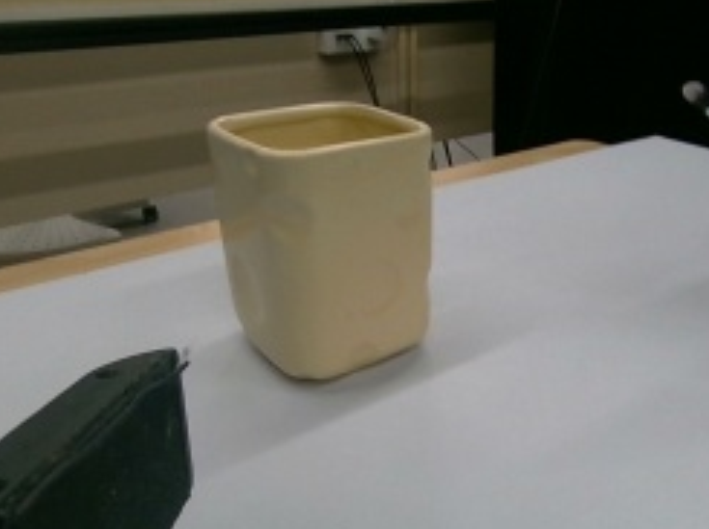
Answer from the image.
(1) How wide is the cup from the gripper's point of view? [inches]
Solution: ~3.7 inches
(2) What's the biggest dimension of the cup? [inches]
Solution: ~5.3 inches
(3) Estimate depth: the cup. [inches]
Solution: ~9.6 inches
